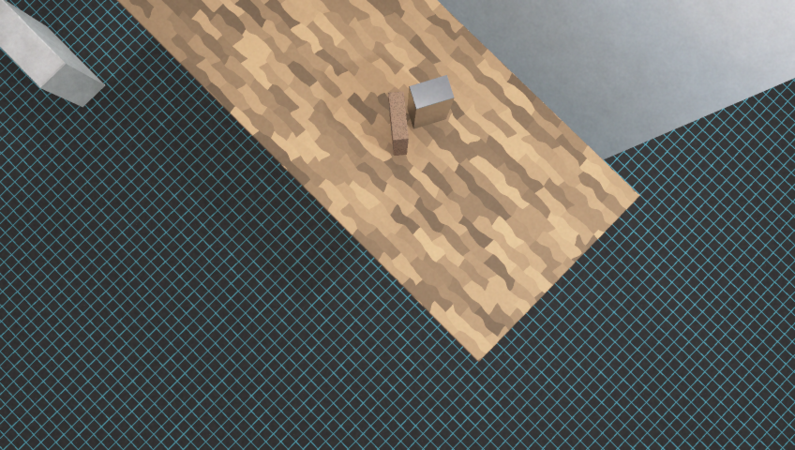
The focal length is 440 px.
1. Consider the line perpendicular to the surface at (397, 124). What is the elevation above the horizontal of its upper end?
90°
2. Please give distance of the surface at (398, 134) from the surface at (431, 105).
87mm
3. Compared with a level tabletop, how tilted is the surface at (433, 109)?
90°
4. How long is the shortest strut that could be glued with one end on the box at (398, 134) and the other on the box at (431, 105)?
13mm
